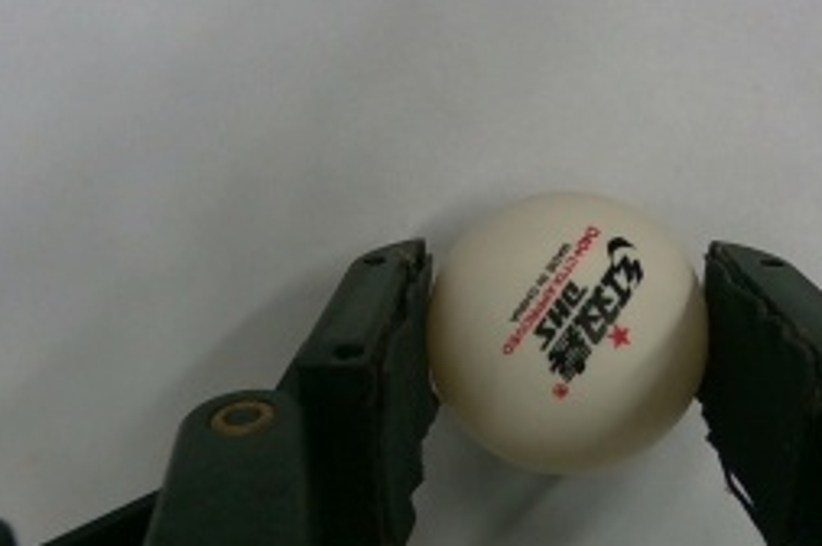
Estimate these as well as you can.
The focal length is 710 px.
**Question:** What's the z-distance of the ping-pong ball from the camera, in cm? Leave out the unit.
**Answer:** 7.6

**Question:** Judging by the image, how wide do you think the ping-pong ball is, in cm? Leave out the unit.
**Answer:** 3.2

